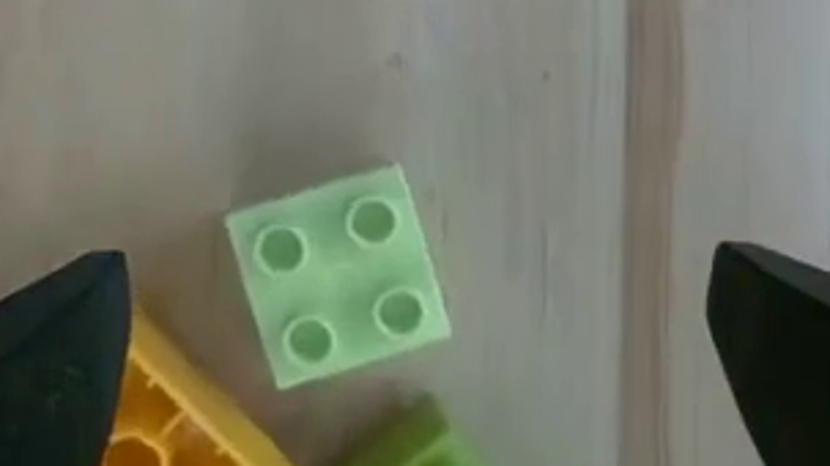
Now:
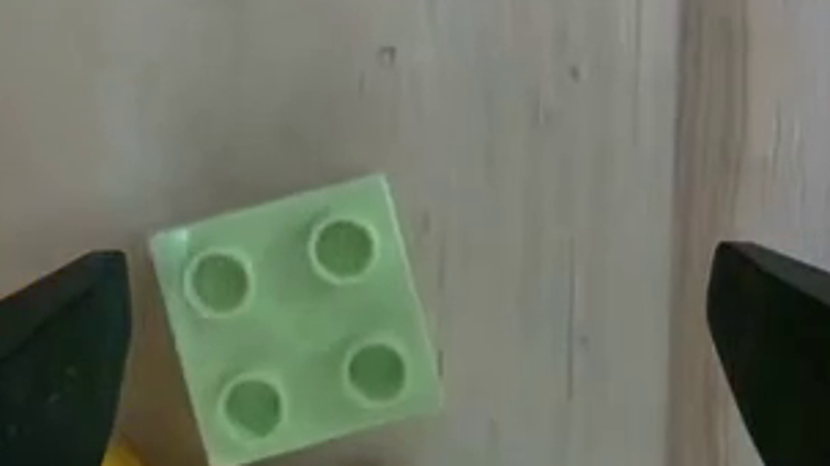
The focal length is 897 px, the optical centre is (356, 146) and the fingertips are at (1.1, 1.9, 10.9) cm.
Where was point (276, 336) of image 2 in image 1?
[324, 288]
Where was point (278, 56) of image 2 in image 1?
[310, 67]
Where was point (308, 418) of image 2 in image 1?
[350, 347]
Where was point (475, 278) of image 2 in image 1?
[470, 238]
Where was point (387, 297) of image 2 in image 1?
[406, 257]
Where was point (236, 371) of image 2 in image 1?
[296, 315]
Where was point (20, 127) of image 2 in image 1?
[110, 127]
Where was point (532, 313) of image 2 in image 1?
[515, 263]
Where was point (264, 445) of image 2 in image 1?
[318, 368]
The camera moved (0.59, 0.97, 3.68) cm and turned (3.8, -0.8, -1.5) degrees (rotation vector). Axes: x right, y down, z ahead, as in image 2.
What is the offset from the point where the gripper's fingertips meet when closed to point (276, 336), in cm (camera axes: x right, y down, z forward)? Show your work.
Match in image 1: (324, 288)
Lens distortion: small
Without the rotation = (324, 288) rotated by (-3.8, 0.8, 1.5) degrees = (332, 349)
Parallax in x = 332 - 276 = 56 px
Pixels from centre = 332 - 356 = -24 px
Depth = (focal length × move right - pixels from centre × move ahead) / parallax = (897 × 0.59 - (-24) × 3.68) / 56 = (529.23 - (-88.32)) / 56 = 617.55 / 56 = 11.0 cm
Right of the camera = (x - centre x) × depth / focal length = (276 - 356) × 11.0 / 897 = -1.0 cm
Down from the camera = (y - centre y) × depth / focal length = (336 - 146) × 11.0 / 897 = 2.3 cm
From the fingertips = (right, down, depth) - fingertips = (-1.0, 2.3, 11.0) - (1.1, 1.9, 10.9) = (-2.1, 0.4, 0.1) cm
Between the fingers? maybe
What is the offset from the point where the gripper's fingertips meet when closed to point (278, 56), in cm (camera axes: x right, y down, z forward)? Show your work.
Match in image 1: (310, 67)
Lens distortion: small
Without the rotation = (310, 67) rotated by (-3.8, 0.8, 1.5) degrees = (324, 126)
Parallax in y = 126 - 56 = 70 px
Pixels from centre = 126 - 146 = -20 px
Depth = (focal length × move down - pixels from centre × move ahead) / parallax = (897 × 0.97 - (-20) × 3.68) / 70 = (870.09 - (-73.6)) / 70 = 943.69 / 70 = 13.5 cm
Right of the camera = (x - centre x) × depth / focal length = (278 - 356) × 13.5 / 897 = -1.2 cm
Down from the camera = (y - centre y) × depth / focal length = (56 - 146) × 13.5 / 897 = -1.4 cm
From the fingertips = (right, down, depth) - fingertips = (-1.2, -1.4, 13.5) - (1.1, 1.9, 10.9) = (-2.3, -3.3, 2.6) cm
Between the fingers? no
